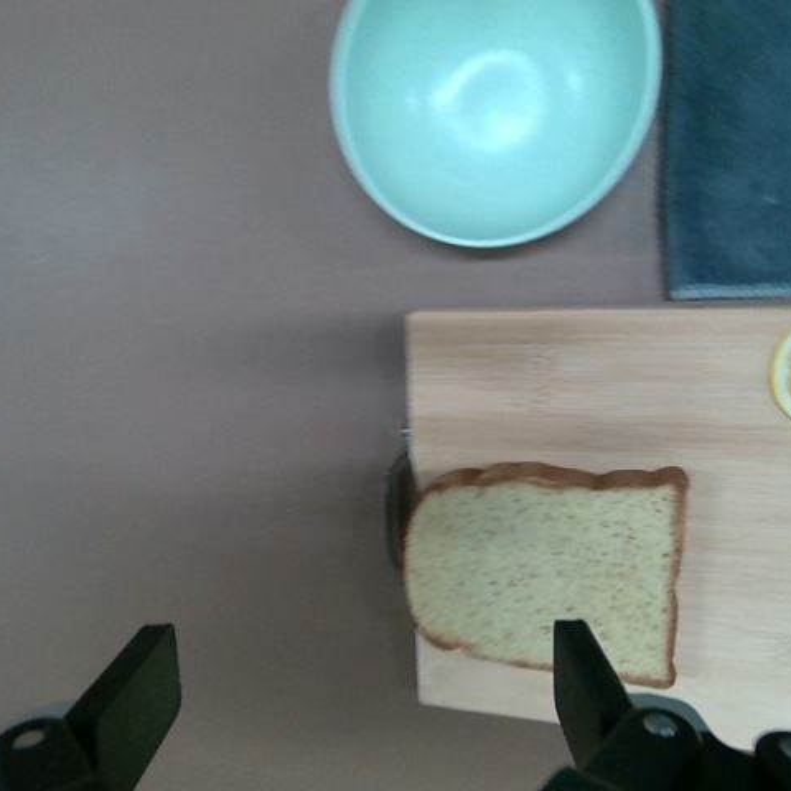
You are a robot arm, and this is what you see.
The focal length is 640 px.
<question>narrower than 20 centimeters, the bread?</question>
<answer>Yes</answer>
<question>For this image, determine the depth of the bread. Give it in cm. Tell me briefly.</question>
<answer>33.2 centimeters from the camera.</answer>
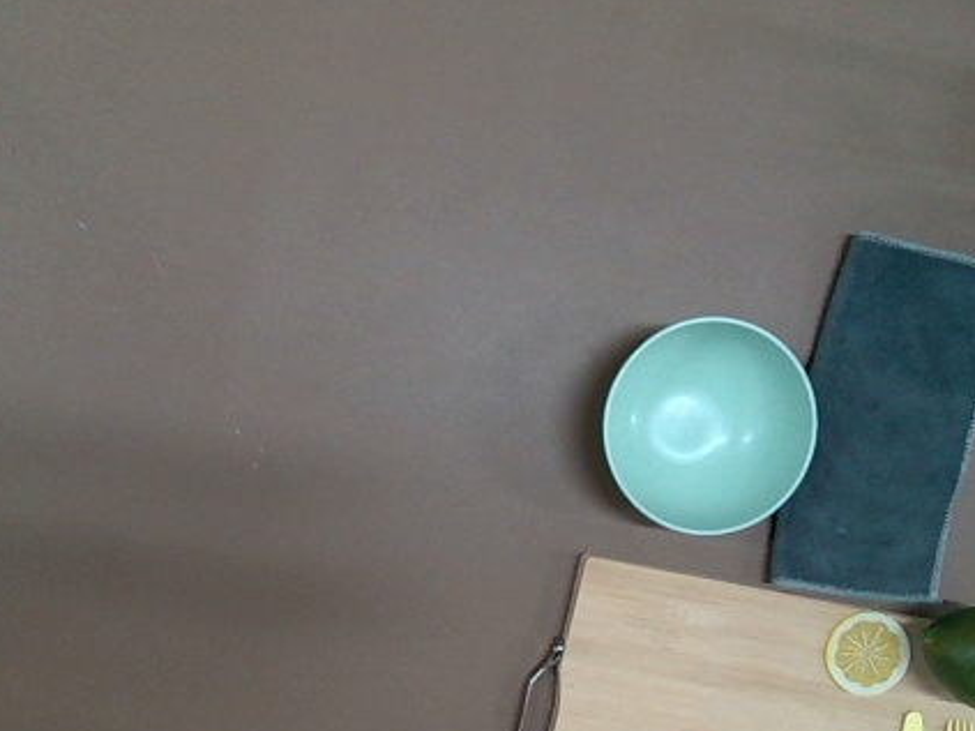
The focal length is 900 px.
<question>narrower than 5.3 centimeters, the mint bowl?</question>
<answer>No</answer>
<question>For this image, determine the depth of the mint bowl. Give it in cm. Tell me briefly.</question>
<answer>57.9 centimeters from the camera.</answer>
